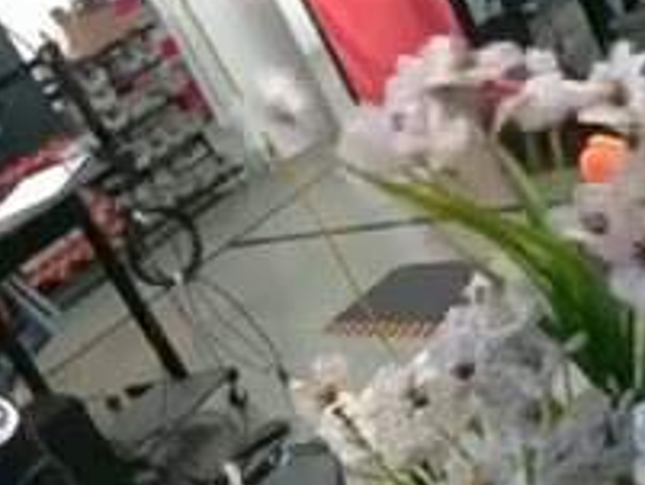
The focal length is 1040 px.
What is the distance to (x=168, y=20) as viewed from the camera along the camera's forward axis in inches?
227.94

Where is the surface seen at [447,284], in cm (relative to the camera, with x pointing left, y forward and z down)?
(-46.3, 378.0, 15.6)

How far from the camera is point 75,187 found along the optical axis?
10.539 feet

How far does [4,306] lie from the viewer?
137.61 inches

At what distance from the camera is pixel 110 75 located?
18.746 feet

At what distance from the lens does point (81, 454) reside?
104.06 inches

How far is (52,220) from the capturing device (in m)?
3.277

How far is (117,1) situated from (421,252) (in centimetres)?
249.4

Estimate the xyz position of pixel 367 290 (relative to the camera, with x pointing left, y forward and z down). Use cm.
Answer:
(-18.4, 409.4, 19.4)

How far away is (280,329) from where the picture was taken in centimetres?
416.0

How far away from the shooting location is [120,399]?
384.2cm

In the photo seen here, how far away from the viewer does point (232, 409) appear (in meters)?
3.597

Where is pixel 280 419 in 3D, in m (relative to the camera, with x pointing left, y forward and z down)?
(0.129, 3.359, 0.574)
